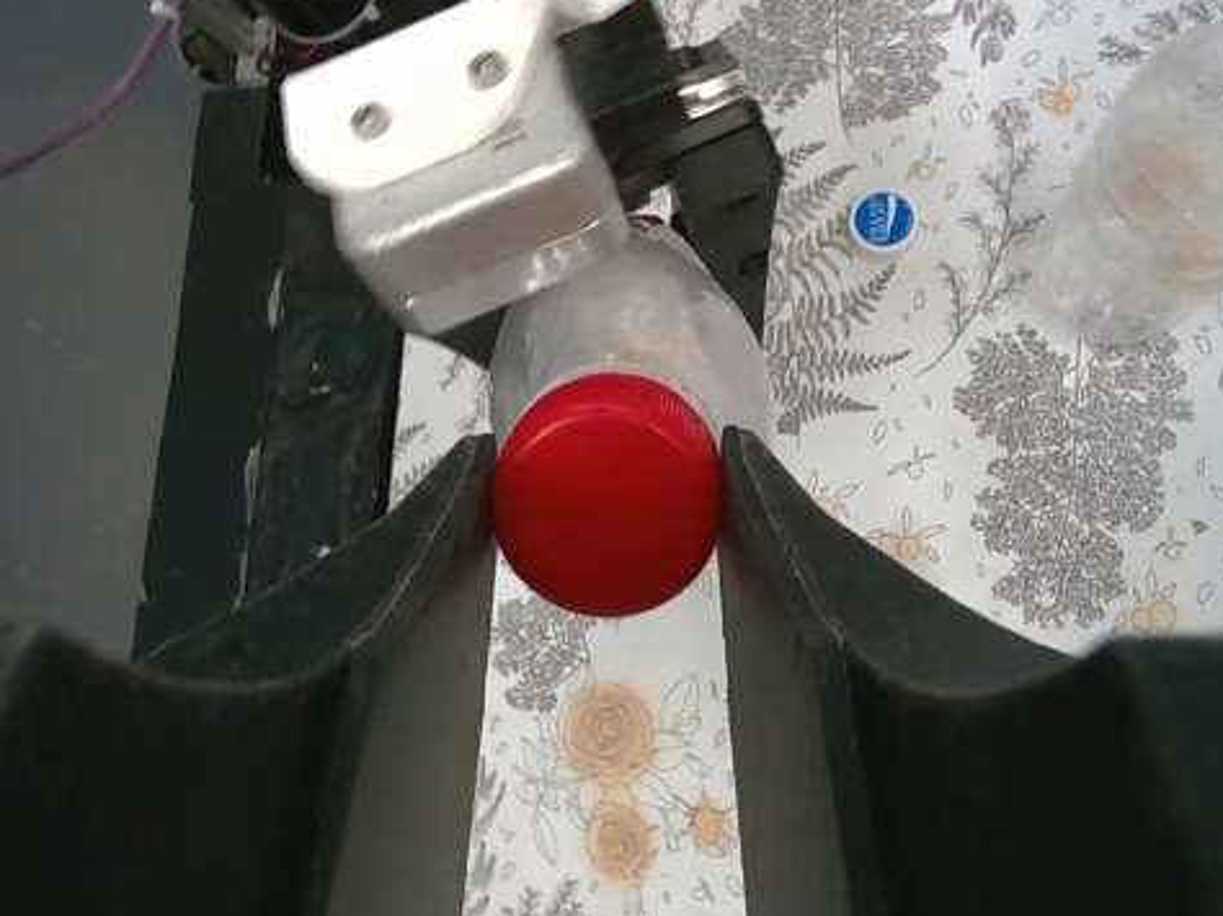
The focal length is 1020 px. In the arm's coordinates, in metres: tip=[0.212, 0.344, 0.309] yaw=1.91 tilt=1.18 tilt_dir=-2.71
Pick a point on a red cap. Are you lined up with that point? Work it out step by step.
Red cap: pixel (610, 465)
Where the gripper would land, going straight down: (610, 453)
Error right in the image ≈ 0.005 m
Error up in the image ≈ -0.005 m
Image right, in the arm's axes = (cos(yaw), sin(yaw)) = (cos(1.91), sin(1.91)) = (-0.333, 0.943)
Image up, in the arm's axes = (-sin(yaw), cos(yaw)) = (-0.943, -0.333)
Move = error right · image right + error up · image up = 0.005 · (-0.333, 0.943) + (-0.005) · (-0.943, -0.333) = (0.003, 0.006) m
Goal = tip + move = (0.212, 0.344) + (0.003, 0.006) = (0.215, 0.350) m
Length of the move = √(0.003² + 0.006²) = 0.007 m
Lined up (within 0.02 m)? 0.007 < 0.02, so yes
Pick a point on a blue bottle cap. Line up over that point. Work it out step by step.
Blue bottle cap: pixel (881, 220)
Where the gripper would land, going straight down: (610, 453)
Error right in the image ≈ 0.054 m
Error up in the image ≈ 0.143 m
Image right, in the arm's axes = (cos(yaw), sin(yaw)) = (cos(1.91), sin(1.91)) = (-0.333, 0.943)
Image up, in the arm's axes = (-sin(yaw), cos(yaw)) = (-0.943, -0.333)
Move = error right · image right + error up · image up = 0.054 · (-0.333, 0.943) + 0.143 · (-0.943, -0.333) = (-0.153, 0.003) m
Goal = tip + move = (0.212, 0.344) + (-0.153, 0.003) = (0.059, 0.347) m
Length of the move = √((-0.153)² + 0.003²) = 0.153 m
Already lined up (within 0.02 m)? 0.153 ≥ 0.02, so no
